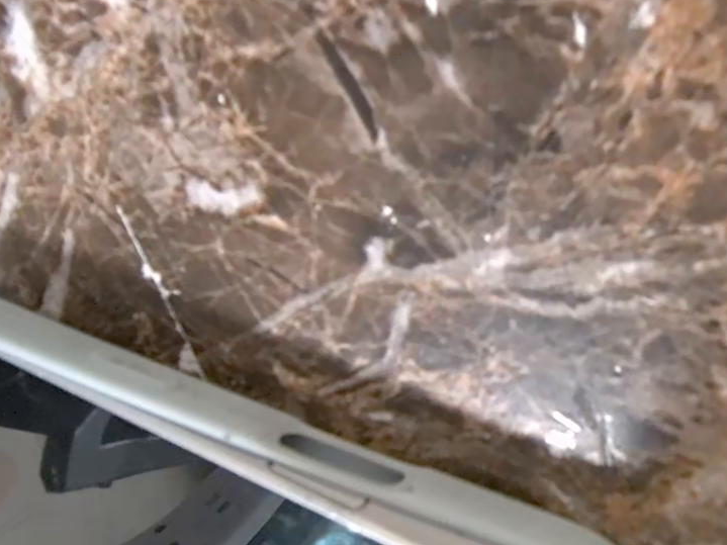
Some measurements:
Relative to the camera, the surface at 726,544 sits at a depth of 8.6 centimeters.
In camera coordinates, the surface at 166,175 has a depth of 13.2 centimeters.
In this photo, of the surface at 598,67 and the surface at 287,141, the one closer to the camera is the surface at 598,67.
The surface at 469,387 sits 10.6 centimeters from the camera.
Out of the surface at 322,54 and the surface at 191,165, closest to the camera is the surface at 322,54.
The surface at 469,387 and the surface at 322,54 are 5.2 centimeters apart.
